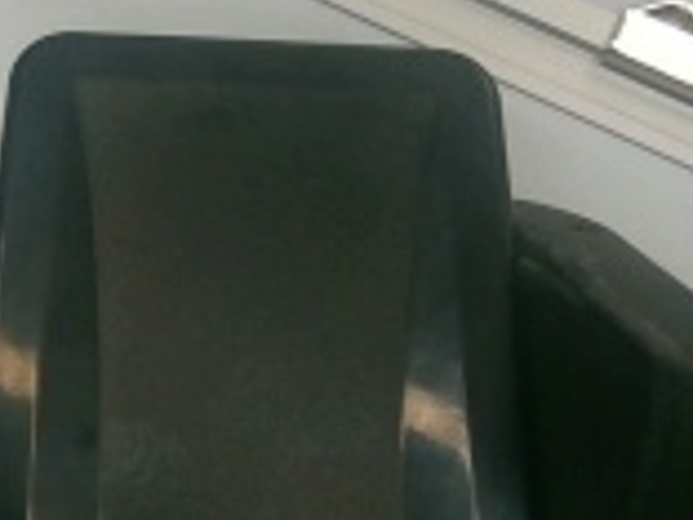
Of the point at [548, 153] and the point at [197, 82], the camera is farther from the point at [548, 153].
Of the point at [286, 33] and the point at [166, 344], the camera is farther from the point at [286, 33].
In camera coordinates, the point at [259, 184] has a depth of 8.3 cm.
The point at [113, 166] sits 8.1 cm from the camera.
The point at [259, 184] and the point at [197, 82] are 1.2 cm apart.
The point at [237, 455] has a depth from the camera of 7.3 cm.
